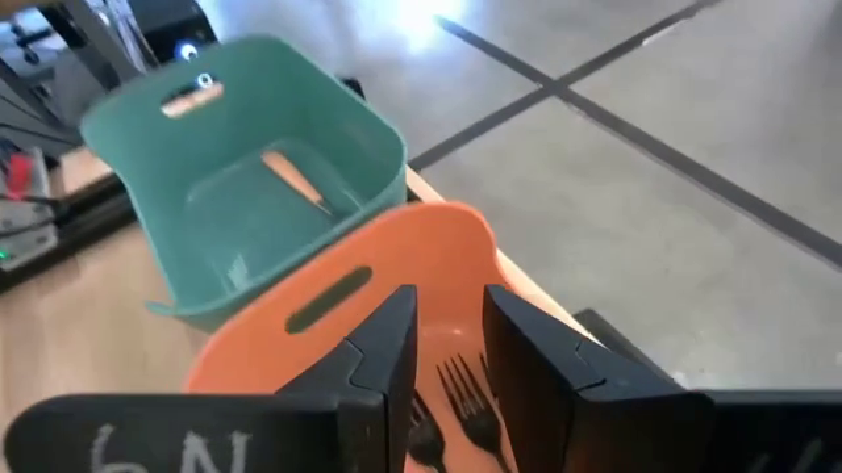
Laterally, the green bin at (234, 229) lies away from the gripper tips by 19 cm left.
The depth of the orange bin at (425, 247) is 26 cm.
The approach-axis offset between the TCP and the dark fork at (425, 446) is 11 cm.
For the arm to point straight at the dark fork at (425, 446), its up/down shift in the gripper's own frame is 17 cm down.
The forward offset of the green bin at (234, 229) from the gripper's fingertips along the approach axis is 30 cm.
